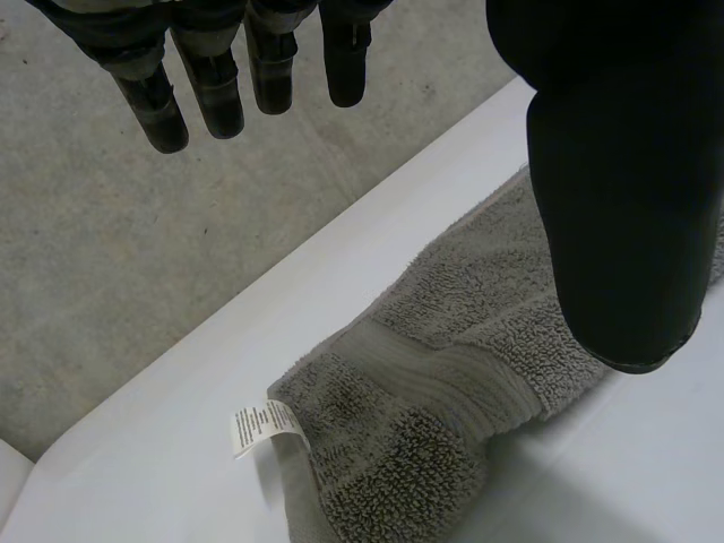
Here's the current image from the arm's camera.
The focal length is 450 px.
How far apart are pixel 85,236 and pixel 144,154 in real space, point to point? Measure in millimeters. About 130 mm
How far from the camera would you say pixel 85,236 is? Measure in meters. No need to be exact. About 0.56 m
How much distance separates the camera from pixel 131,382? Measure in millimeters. About 593 mm
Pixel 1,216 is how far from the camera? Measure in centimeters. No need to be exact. About 53 cm
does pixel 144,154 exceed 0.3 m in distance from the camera Yep
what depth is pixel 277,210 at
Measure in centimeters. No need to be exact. About 66 cm
